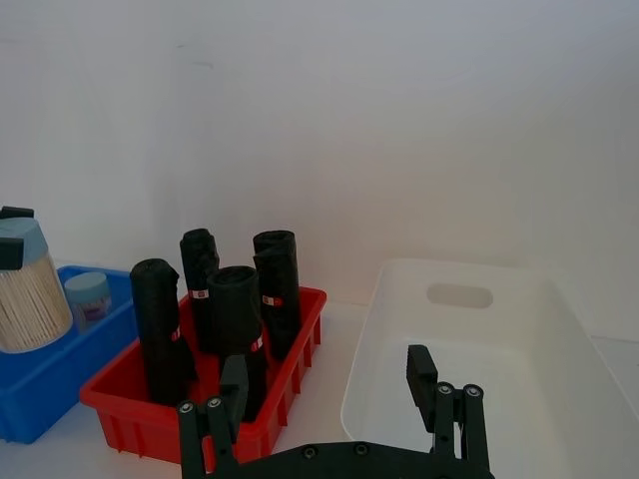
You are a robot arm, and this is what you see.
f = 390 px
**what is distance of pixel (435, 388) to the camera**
It's 14.8 centimetres away.

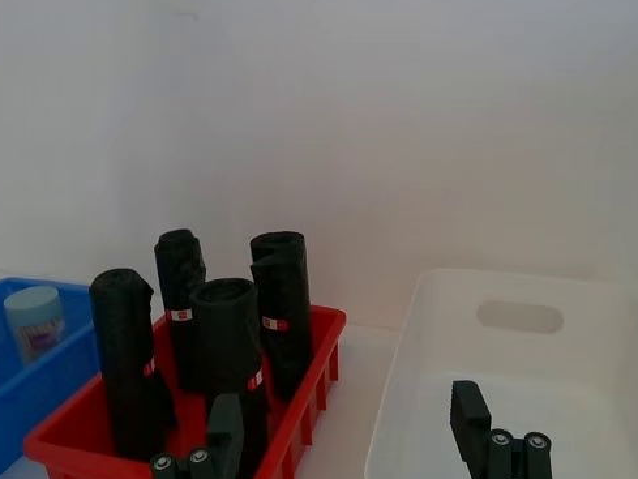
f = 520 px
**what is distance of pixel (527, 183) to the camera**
It's 49.9 centimetres away.

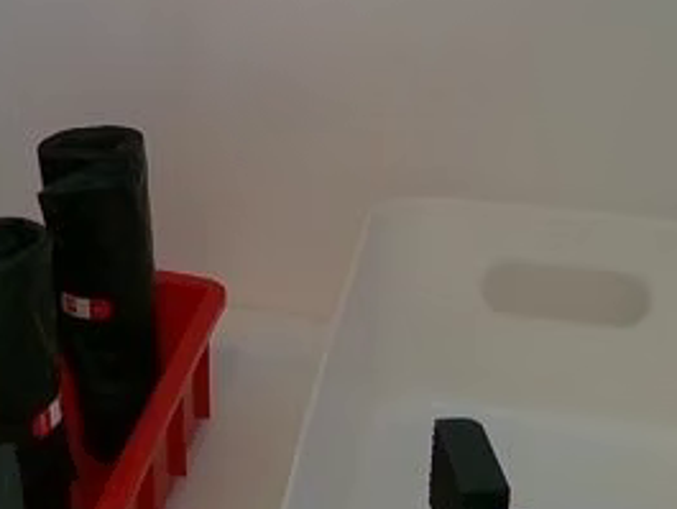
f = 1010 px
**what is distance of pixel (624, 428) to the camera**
It's 52.9 centimetres away.

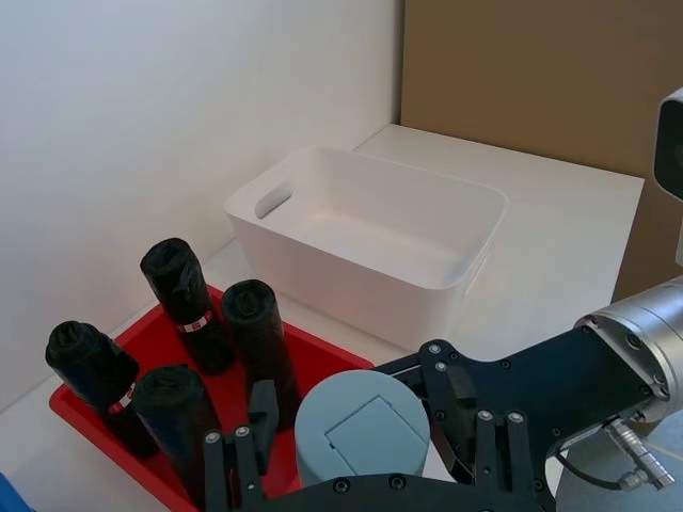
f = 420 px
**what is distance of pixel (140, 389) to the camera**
It's 25.5 centimetres away.

